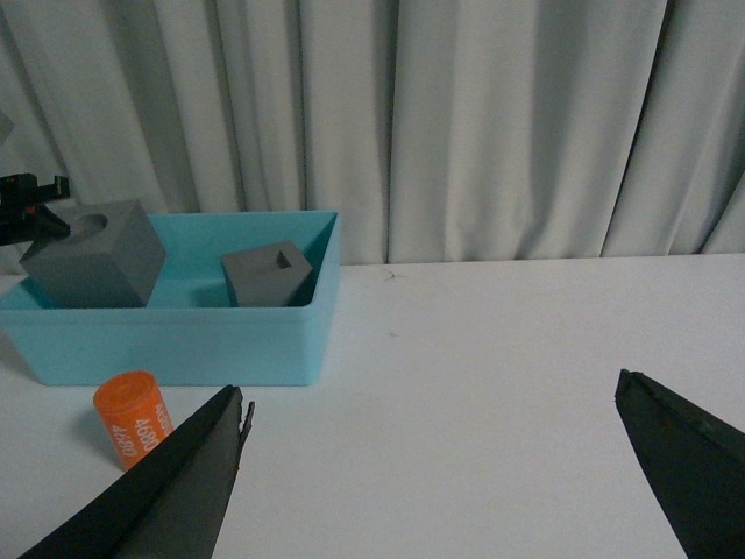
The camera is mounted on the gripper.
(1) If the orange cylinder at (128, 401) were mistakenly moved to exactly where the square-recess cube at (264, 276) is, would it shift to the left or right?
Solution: right
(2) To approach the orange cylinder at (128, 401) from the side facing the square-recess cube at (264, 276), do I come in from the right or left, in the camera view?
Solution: right
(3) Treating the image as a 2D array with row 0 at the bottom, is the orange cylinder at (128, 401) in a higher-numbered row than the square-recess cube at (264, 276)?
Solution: no
